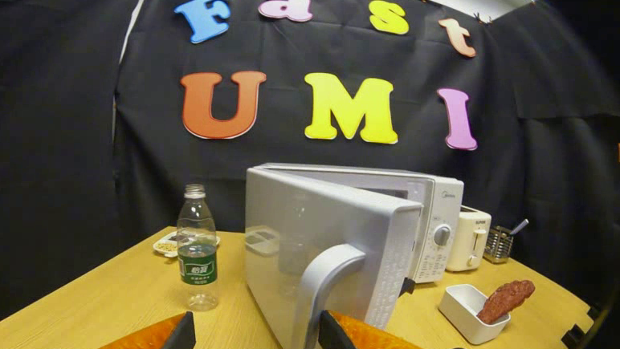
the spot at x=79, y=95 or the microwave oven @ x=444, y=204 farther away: The spot at x=79, y=95
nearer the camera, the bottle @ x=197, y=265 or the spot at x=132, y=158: The bottle @ x=197, y=265
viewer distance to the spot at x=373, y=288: 5.1 inches
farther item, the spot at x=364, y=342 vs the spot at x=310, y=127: The spot at x=310, y=127
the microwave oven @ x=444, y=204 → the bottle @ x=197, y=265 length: 16.9 inches
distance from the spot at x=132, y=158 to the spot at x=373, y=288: 35.1 inches
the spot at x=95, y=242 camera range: 23.1 inches
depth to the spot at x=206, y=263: 12.2 inches
